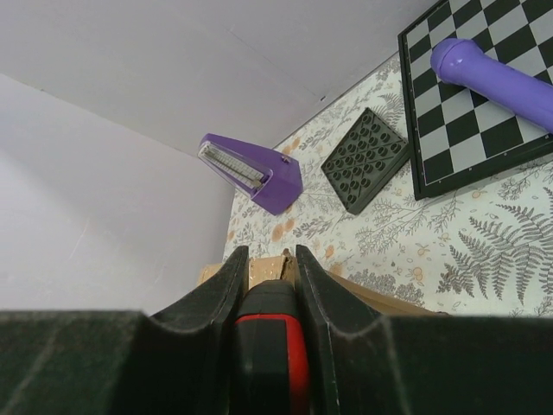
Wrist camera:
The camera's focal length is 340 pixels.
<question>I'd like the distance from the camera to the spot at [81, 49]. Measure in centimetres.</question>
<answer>68.3 cm</answer>
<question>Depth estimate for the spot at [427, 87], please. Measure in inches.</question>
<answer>18.0 in</answer>
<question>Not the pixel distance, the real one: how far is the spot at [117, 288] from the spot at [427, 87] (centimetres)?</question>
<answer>71.4 cm</answer>
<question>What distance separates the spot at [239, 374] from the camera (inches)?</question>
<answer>3.1 in</answer>
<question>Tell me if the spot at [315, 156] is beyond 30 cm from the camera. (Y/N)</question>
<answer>Y</answer>
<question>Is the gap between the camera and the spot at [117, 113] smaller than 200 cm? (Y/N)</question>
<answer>Y</answer>
